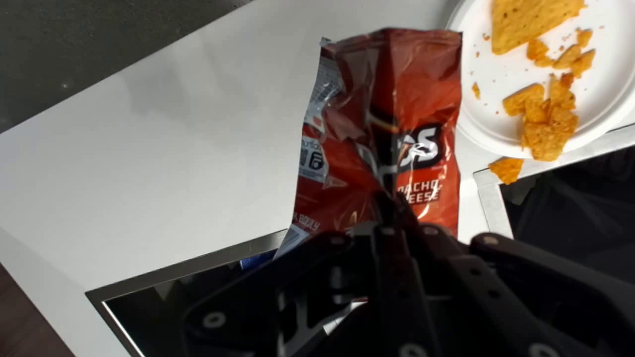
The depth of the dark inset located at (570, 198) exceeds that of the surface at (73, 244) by 0.20 meters.
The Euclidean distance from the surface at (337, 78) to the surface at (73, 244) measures 0.42 meters.
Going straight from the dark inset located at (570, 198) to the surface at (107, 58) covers 1.43 meters.
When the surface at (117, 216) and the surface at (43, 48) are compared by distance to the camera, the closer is the surface at (117, 216).
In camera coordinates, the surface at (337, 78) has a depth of 0.16 meters.
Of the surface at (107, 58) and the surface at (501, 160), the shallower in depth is the surface at (501, 160).
